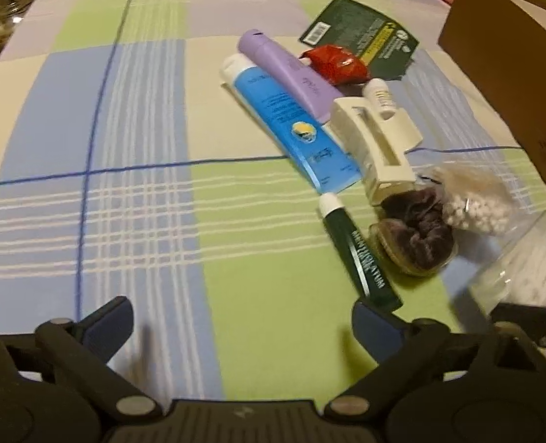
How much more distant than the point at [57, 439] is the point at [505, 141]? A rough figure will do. 280mm
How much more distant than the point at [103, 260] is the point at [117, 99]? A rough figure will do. 77mm
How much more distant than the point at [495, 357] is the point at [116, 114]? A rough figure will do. 191mm
